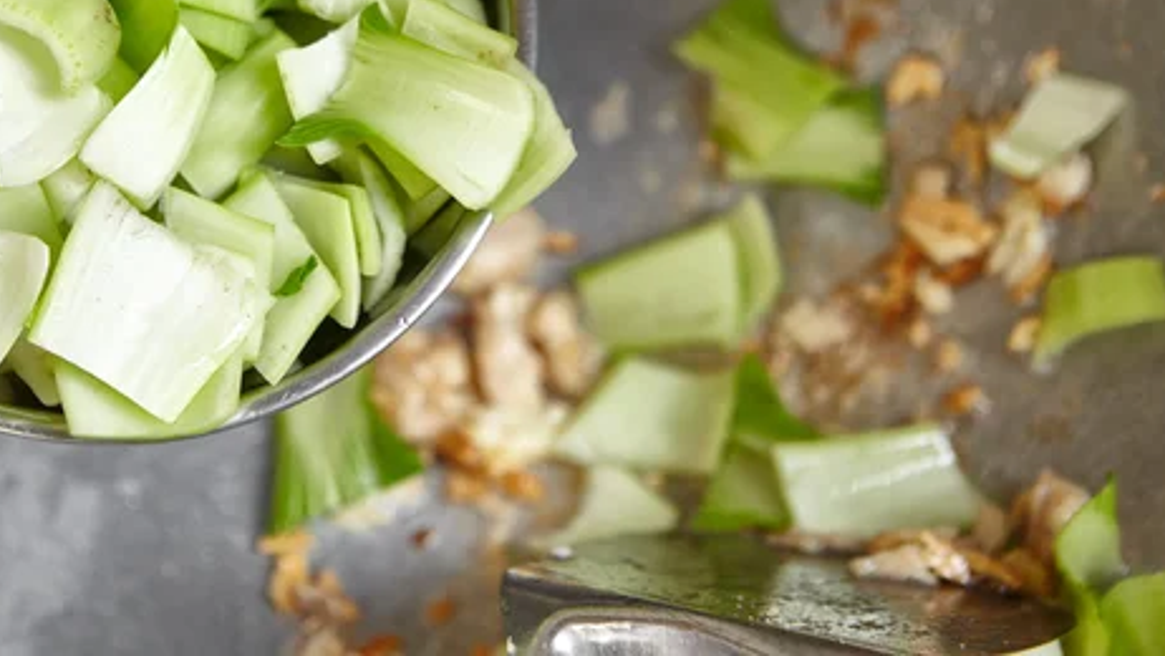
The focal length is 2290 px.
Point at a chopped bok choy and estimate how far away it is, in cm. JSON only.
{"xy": [144, 306], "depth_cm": 42.1}
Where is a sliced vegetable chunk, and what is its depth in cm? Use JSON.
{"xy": [427, 112], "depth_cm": 43.2}
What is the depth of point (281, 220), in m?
0.44
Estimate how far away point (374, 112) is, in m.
0.43
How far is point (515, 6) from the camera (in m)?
0.47
